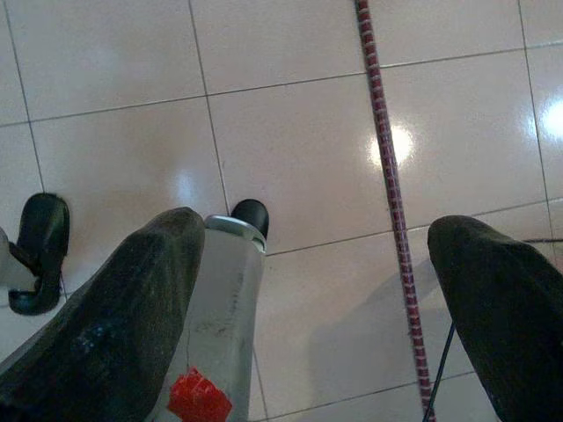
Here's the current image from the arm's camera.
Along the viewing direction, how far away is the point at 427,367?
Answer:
66.1cm
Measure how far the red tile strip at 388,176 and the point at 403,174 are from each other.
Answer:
3.5cm
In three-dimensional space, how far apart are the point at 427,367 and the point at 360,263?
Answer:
24.2cm
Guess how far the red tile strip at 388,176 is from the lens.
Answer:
63.4cm
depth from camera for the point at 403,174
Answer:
64.8cm
